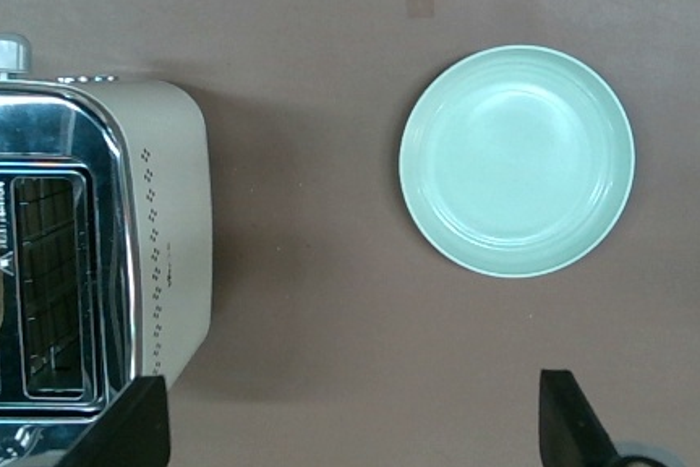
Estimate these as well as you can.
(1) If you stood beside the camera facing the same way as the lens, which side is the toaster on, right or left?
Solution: left
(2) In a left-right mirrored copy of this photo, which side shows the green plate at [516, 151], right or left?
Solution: left
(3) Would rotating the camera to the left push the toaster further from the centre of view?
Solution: no
